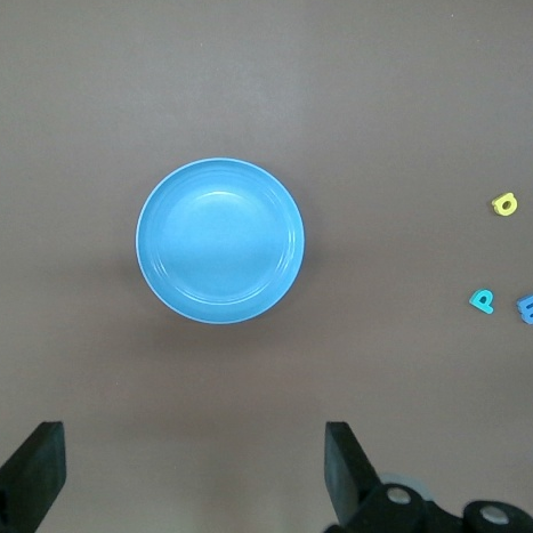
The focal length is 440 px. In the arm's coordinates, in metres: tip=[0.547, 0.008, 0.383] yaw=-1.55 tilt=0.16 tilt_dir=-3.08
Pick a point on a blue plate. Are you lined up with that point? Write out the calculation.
Blue plate: pixel (218, 227)
Where the gripper would land: (212, 239)
Error right in the picture ≈ 0.007 m
Error up in the picture ≈ 0.015 m
Picture right, in the arm's axes = (cos(yaw), sin(yaw)) = (cos(-1.55), sin(-1.55)) = (0.021, -1.000)
Picture up, in the arm's axes = (-sin(yaw), cos(yaw)) = (1.000, 0.021)
Move = error right × picture right + error up × picture up = 0.007 × (0.021, -1.000) + 0.015 × (1.000, 0.021) = (0.015, -0.007) m
Target = tip + move = (0.547, 0.008) + (0.015, -0.007) = (0.562, 0.001) m
Length of the move = √(0.015² + (-0.007)²) = 0.017 m
Lined up (within 0.02 m)? 0.017 < 0.02, so yes
